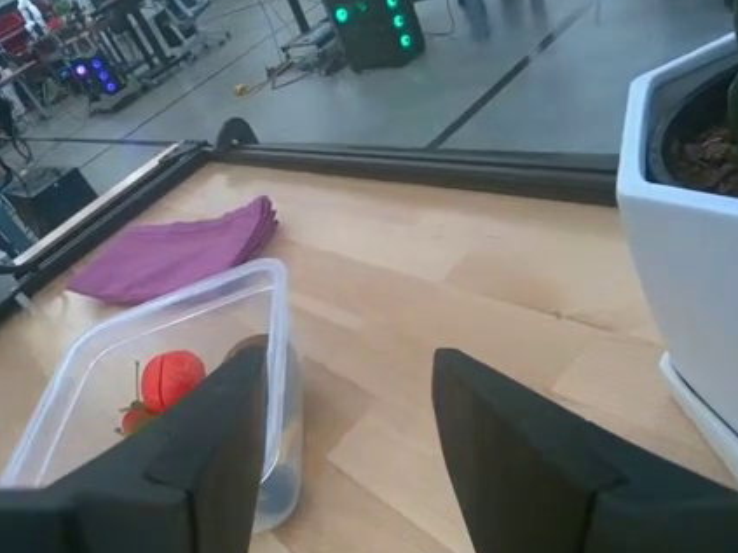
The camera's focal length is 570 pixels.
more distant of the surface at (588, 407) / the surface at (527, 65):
surface at (527, 65)
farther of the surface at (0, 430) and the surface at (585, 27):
surface at (585, 27)
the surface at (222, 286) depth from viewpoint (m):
0.4
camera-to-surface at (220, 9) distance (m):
4.9
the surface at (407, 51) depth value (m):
3.5
